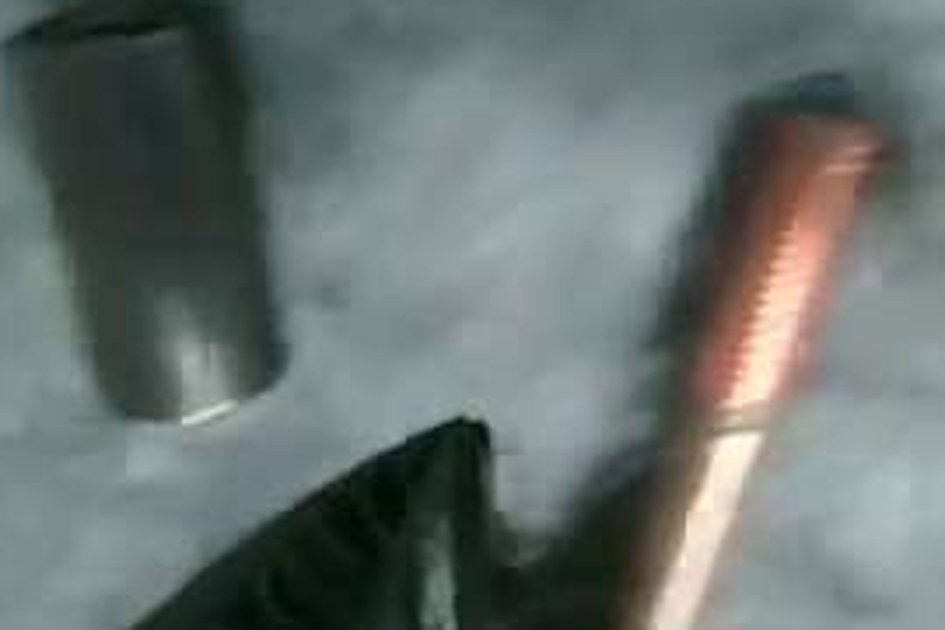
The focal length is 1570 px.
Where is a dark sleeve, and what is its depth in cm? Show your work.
Pixel: (148, 208)
Endpoints: (57, 234), (256, 178)
Apparent span = sqrt((256 - 57)^2 + (234 - 178)^2) = 207 px
True span ≈ 1.7 cm
Depth = focal length * true span / apparent span = 1570 * 1.7 / 207 = 12.9 cm
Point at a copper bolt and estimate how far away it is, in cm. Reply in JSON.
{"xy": [719, 369], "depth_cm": 13.8}
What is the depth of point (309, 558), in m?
0.11
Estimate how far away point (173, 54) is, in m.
0.13
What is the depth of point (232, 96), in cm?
13.4
